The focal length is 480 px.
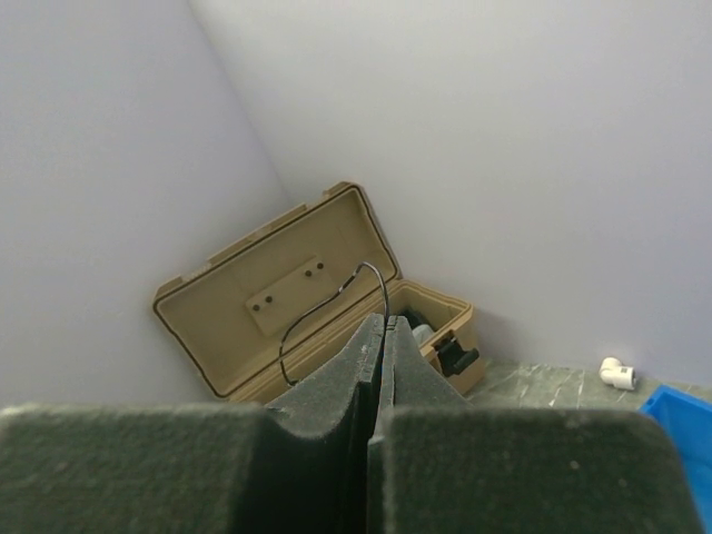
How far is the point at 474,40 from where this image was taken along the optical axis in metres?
0.655

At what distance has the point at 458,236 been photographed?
0.883m

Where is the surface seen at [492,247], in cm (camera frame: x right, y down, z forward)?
(24.5, -3.5, 84.6)

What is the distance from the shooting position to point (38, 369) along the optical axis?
763 millimetres

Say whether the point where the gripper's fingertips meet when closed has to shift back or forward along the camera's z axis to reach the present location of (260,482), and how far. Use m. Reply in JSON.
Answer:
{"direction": "back", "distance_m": 0.112}

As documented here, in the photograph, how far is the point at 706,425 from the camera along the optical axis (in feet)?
1.910

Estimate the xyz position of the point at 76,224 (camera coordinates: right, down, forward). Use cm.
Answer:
(-43.4, -6.7, 79.5)

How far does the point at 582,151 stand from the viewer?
650 millimetres

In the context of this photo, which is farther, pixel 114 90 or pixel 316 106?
pixel 316 106

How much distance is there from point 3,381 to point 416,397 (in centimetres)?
83.8

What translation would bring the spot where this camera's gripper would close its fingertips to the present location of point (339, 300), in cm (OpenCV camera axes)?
(-4.1, 5.3, 87.0)

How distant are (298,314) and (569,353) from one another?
0.526 metres

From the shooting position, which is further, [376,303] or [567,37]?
[376,303]

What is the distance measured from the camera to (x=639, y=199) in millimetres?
637

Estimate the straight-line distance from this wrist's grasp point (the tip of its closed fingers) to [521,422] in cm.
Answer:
11.8

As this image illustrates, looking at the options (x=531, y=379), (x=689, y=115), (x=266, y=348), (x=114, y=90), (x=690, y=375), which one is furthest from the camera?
(x=266, y=348)

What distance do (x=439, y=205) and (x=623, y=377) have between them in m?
0.431

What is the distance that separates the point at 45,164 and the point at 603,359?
96.2 cm

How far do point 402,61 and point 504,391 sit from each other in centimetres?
61.3

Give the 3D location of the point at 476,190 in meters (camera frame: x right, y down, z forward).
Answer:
(0.205, -0.129, 0.801)

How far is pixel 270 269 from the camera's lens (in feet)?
3.100

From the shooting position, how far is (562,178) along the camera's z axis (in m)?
0.691

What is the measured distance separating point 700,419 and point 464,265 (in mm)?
456

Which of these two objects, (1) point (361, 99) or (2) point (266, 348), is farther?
(2) point (266, 348)

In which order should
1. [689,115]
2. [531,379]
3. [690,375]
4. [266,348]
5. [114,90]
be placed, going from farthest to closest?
[266,348] → [531,379] → [114,90] → [690,375] → [689,115]

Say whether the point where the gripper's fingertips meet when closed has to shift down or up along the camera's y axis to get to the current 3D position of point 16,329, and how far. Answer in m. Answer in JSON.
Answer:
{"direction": "down", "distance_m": 0.072}

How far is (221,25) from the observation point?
37.40 inches
